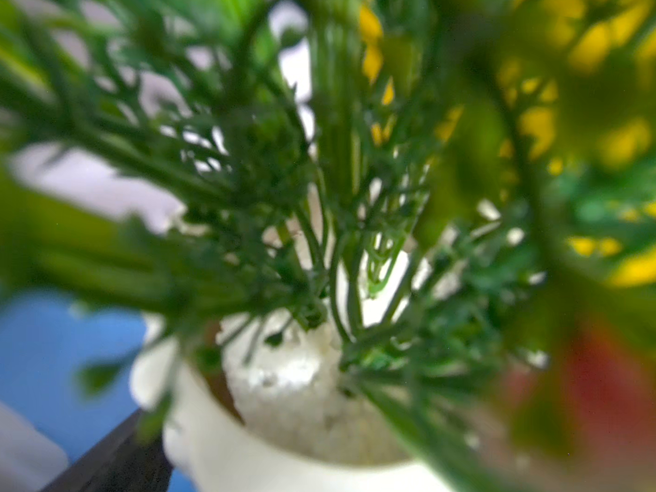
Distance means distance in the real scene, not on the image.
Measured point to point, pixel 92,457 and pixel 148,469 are 0.02 metres apart.
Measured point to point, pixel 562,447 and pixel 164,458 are 0.10 metres apart.
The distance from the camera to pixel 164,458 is 0.09 metres.
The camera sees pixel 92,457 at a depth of 0.07 metres.
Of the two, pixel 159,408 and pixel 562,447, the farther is pixel 159,408.
